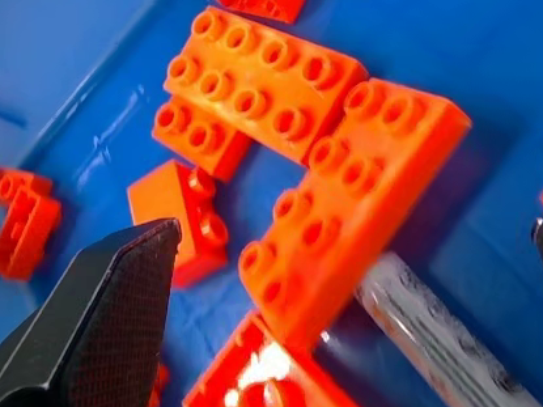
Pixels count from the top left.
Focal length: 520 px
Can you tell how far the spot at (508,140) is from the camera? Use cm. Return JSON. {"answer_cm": 11.9}
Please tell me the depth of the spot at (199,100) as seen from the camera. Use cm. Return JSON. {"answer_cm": 15.7}
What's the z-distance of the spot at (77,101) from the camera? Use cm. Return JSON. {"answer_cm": 20.2}
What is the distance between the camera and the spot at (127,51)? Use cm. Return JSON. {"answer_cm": 19.4}
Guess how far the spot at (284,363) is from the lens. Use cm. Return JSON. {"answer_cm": 11.8}
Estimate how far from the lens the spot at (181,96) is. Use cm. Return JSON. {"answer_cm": 16.1}
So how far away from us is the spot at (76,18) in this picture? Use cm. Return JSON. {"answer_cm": 18.5}
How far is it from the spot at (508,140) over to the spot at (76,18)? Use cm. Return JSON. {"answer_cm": 15.2}
